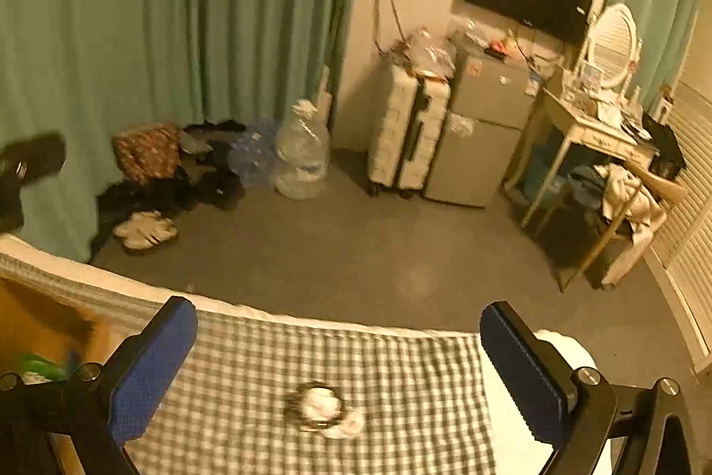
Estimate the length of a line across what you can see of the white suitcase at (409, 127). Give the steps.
Actual span ≈ 28.2 cm
Edges: (377, 123), (439, 132)
Span in pixels = √((439 - 377)² + (132 - 123)²) = 63 px
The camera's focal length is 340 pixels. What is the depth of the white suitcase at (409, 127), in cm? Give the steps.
Depth = focal length · actual span / span in pixels = 340 · 28.2 / 63 = 152.2 cm
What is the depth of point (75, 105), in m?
0.935
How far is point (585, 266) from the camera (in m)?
1.203
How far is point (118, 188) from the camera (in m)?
1.326
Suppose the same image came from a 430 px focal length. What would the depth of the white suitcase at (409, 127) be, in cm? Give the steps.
Depth = focal length · actual span / span in pixels = 430 · 28.2 / 63 = 192.5 cm
